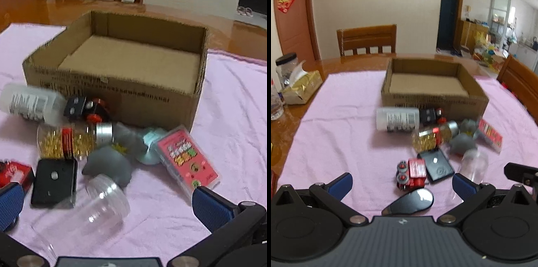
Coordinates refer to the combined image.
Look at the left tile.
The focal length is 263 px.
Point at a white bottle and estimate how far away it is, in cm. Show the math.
Position in the image: (30, 102)
Opposite edges: (29, 120), (38, 87)
Size in the image = √((38 − 29)² + (120 − 87)²) = 34 px
Actual size ≈ 4.4 cm
Depth = focal length × actual size / size in the image = 263 × 4.4 / 34 = 34.0 cm
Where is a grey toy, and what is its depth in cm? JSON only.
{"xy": [109, 166], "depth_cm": 28.0}
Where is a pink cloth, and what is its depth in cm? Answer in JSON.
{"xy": [252, 131], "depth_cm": 35.5}
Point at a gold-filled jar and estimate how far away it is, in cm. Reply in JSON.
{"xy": [72, 143], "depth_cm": 30.6}
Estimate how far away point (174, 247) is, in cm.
24.6
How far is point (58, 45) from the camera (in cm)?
43.7
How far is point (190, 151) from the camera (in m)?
0.31
